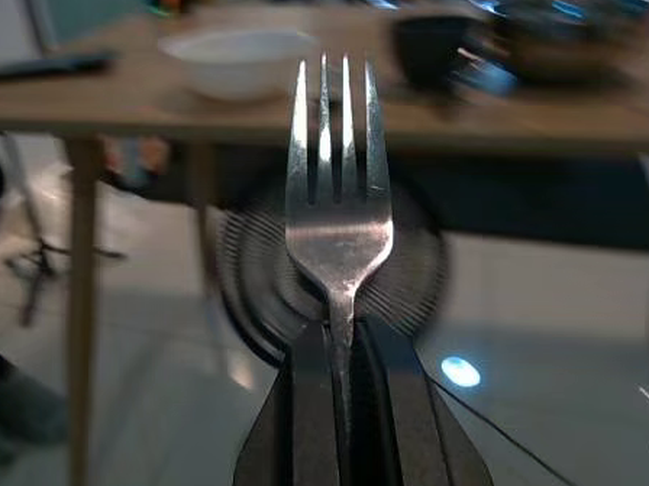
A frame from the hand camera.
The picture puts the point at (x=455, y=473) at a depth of 71 mm.
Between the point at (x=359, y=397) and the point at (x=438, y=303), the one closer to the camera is the point at (x=359, y=397).
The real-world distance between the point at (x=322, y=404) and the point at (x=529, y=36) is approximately 600 mm.
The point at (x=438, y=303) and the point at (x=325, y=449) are 699 mm apart.
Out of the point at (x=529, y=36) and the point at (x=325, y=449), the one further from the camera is the point at (x=529, y=36).
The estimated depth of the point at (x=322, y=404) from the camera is 78 mm.
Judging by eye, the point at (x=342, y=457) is 82 mm from the camera.
